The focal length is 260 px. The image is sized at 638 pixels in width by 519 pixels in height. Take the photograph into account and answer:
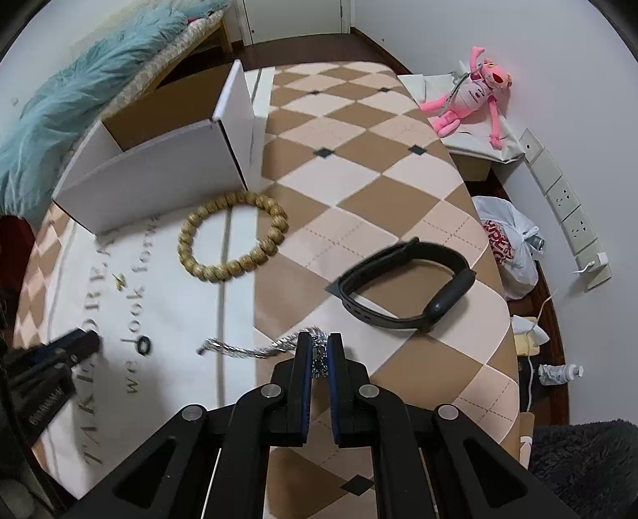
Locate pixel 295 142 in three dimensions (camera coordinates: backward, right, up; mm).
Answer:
(-214, -20, 105)

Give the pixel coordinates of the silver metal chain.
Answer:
(264,351)

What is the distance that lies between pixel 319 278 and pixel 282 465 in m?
0.115

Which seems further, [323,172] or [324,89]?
[324,89]

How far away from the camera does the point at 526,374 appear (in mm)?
439

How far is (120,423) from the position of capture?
4.50 inches

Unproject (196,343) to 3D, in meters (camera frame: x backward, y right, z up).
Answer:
(-0.141, -0.077, -0.052)

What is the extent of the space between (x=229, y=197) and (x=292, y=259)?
0.239ft

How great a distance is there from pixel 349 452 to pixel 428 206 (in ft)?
0.558

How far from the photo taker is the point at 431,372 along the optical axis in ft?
0.413

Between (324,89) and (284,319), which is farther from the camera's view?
(324,89)

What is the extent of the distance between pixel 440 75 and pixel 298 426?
1.041 meters

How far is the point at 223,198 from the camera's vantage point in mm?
183

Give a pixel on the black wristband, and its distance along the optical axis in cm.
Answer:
(403, 279), 15.2 cm

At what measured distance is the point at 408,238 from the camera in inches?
6.45

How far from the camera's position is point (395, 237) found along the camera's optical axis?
0.541 ft

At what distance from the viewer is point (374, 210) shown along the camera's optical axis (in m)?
0.175

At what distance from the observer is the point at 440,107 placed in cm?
61.7

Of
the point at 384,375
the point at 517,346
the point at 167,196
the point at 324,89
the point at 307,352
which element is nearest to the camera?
the point at 307,352
